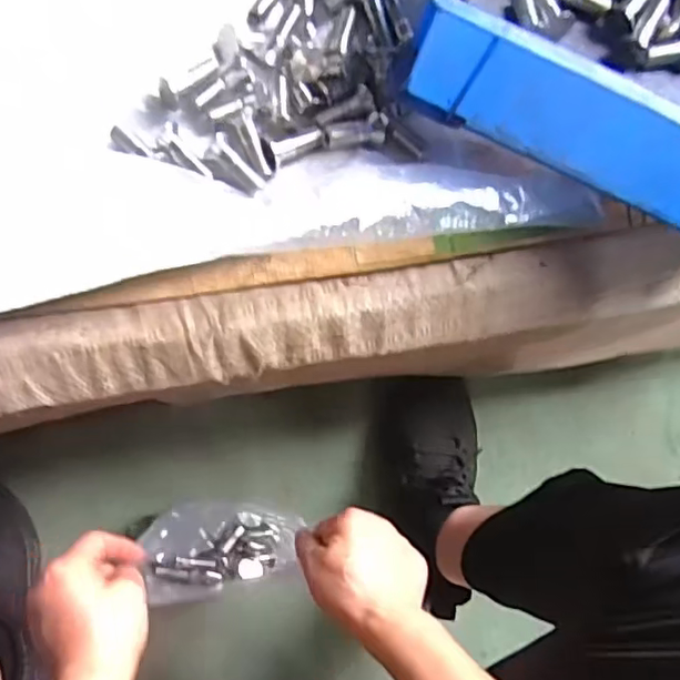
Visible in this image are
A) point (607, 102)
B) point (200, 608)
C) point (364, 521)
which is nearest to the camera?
point (607, 102)

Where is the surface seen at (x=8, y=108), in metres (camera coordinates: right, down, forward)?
(-0.182, -0.121, 0.373)

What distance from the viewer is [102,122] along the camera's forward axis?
1.247ft

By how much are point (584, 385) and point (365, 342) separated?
0.374 metres

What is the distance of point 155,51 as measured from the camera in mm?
397

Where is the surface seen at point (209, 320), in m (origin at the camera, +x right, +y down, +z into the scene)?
(-0.078, -0.008, 0.388)

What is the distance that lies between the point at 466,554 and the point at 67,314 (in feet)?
1.198

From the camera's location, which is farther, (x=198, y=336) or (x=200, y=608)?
(x=200, y=608)

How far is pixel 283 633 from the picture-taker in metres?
0.624

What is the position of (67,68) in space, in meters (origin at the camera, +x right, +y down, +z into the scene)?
(-0.152, -0.145, 0.385)

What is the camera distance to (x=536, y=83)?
36.8cm

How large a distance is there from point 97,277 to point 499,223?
0.221m

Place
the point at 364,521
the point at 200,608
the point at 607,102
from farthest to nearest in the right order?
the point at 200,608 > the point at 364,521 > the point at 607,102

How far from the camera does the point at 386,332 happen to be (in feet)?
1.394

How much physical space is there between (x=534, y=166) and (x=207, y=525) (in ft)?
1.285

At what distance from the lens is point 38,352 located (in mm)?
364

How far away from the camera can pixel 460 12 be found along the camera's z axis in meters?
0.350

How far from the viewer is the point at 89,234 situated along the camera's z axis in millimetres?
365

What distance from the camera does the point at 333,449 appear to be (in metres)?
0.684

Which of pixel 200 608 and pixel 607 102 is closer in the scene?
pixel 607 102

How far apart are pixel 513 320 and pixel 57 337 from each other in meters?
0.279

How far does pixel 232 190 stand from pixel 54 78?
11.4 centimetres
